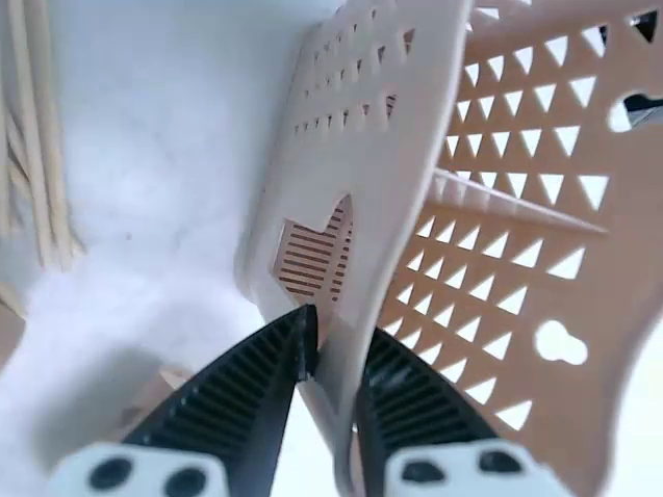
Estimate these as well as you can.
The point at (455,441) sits 82 mm from the camera.
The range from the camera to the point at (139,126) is 212 mm.
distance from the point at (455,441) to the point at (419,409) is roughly 10 mm
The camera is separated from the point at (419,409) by 91 mm.
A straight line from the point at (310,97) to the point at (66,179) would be 112 mm long.
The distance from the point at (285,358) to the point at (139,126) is 150 mm.
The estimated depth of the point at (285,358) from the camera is 109 mm.
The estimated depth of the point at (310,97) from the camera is 189 mm.
